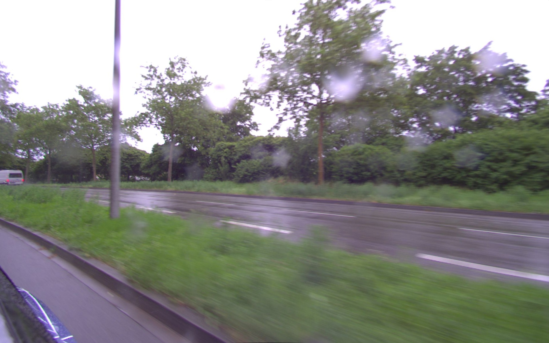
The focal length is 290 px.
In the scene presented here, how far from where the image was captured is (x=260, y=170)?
28.6 m

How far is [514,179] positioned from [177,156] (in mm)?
36404

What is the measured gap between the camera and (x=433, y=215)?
34.3ft

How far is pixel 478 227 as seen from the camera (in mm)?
9590

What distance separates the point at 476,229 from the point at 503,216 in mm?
992

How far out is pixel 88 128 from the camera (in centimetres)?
3382

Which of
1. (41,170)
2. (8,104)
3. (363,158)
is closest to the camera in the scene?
(363,158)

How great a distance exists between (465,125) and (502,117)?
8.14 ft

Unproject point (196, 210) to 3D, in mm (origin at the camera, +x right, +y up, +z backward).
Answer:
(-3068, -1605, -11792)

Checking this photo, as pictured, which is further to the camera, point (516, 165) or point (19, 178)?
point (19, 178)

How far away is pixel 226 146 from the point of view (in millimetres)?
34561

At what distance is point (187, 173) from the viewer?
4130 centimetres

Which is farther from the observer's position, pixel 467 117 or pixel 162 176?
pixel 162 176

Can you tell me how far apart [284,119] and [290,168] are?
7.09 metres

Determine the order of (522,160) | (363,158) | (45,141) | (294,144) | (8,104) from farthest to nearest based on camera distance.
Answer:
(45,141) → (8,104) → (294,144) → (363,158) → (522,160)

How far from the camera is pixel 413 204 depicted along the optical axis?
1101cm

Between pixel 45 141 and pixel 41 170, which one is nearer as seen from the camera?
pixel 45 141

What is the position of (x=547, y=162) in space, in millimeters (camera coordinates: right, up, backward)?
(14163, 389, -14544)

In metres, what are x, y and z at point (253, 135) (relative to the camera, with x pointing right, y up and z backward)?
(-2.40, 4.88, -41.18)

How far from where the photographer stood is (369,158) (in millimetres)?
21294

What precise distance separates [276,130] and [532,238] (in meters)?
13.7

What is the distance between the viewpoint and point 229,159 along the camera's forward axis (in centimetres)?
3393

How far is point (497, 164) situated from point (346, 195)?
9479mm
